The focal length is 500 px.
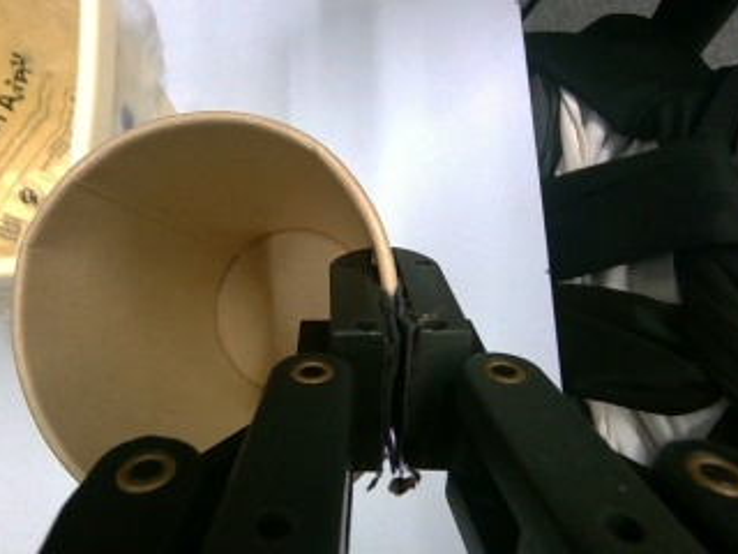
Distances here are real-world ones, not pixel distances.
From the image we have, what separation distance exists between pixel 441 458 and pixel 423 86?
12.77 inches

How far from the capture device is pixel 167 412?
151mm

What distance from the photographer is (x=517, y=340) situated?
33.1cm

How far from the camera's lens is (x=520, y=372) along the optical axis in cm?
7.6

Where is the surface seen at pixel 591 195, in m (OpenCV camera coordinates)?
(0.148, -0.055, 0.345)

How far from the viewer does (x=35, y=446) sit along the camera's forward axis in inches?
12.37

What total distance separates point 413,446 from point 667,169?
12.00 inches

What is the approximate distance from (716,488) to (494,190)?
1.004ft

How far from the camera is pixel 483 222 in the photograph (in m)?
0.345

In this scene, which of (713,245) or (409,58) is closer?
(713,245)

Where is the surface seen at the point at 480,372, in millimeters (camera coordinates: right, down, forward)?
(16, 14, 75)

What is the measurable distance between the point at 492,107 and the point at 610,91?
3.80 inches

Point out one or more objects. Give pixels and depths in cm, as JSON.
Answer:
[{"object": "cup wall", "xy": [190, 287], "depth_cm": 18.2}]

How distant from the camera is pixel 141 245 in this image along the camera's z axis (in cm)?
15.7

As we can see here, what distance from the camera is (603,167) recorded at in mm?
347

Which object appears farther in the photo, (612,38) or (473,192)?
(612,38)

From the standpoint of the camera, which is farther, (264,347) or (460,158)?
(460,158)

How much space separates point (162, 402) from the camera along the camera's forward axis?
6.01 inches
